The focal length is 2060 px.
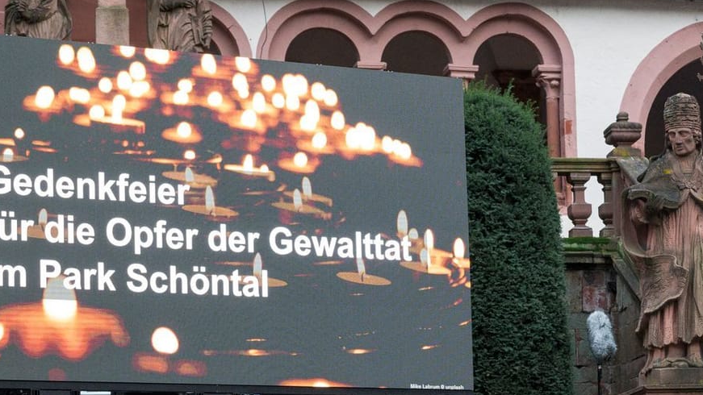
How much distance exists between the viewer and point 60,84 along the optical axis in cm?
1382

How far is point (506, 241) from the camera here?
62.5 ft

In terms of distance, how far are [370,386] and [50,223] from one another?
2.43m

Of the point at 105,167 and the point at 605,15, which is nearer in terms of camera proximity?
the point at 105,167

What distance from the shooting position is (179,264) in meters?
13.8

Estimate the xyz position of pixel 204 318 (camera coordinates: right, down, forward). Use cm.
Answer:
(-98, 81, 1385)

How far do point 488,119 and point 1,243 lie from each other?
7.09m

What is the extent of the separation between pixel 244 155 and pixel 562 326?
561 cm

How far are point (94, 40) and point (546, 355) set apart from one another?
22.6 feet

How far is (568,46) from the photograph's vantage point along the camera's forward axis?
1000 inches

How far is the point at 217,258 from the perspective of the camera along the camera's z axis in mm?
13945

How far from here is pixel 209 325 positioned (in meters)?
13.9

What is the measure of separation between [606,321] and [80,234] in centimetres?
503

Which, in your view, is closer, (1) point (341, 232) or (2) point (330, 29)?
(1) point (341, 232)

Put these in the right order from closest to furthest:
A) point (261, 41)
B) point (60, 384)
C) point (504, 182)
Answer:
point (60, 384), point (504, 182), point (261, 41)

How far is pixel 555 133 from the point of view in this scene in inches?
988

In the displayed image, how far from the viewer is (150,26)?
21.1 m

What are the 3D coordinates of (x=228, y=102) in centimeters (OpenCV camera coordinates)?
(-84, -65, 1429)

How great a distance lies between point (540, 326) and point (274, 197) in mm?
5141

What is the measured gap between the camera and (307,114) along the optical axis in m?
14.5

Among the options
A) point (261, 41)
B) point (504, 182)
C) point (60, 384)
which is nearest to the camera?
point (60, 384)

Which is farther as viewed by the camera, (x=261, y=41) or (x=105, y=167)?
(x=261, y=41)

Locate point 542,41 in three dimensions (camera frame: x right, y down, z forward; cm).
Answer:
(237, -193, 2554)
